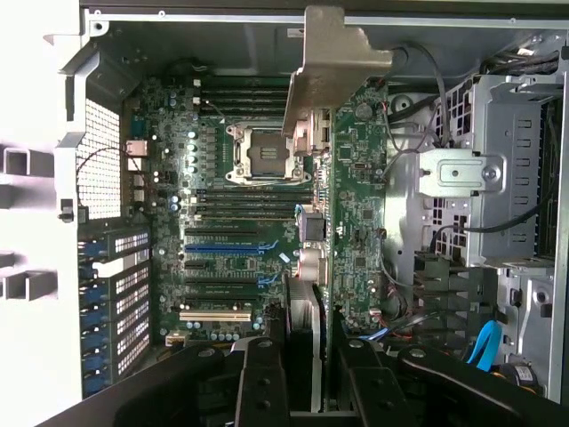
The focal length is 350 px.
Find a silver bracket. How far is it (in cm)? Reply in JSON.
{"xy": [455, 173], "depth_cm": 34.8}
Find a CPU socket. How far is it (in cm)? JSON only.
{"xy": [263, 159], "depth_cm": 42.1}
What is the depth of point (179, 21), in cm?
27.3
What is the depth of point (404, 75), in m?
0.41
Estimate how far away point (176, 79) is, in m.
0.42
